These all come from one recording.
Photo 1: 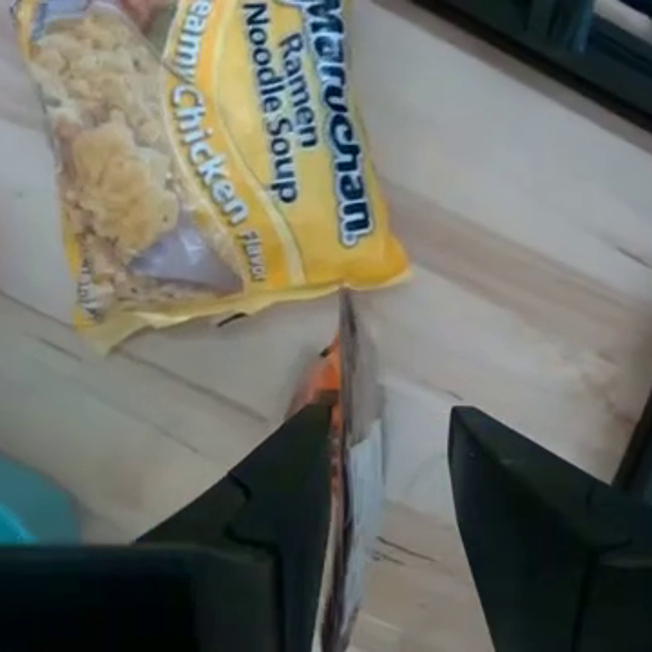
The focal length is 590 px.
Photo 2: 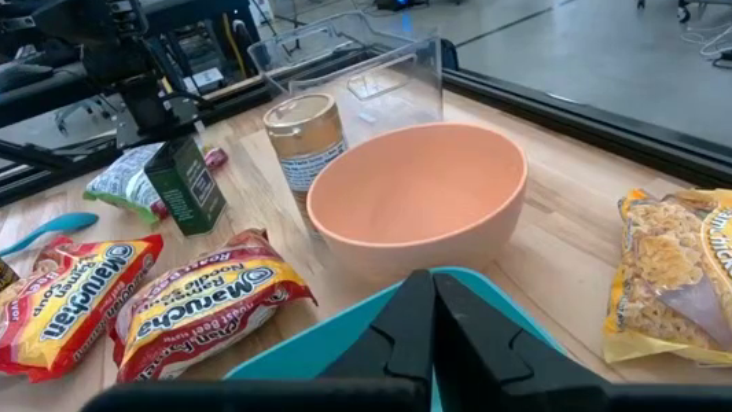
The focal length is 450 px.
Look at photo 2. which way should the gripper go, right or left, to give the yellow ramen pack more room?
left
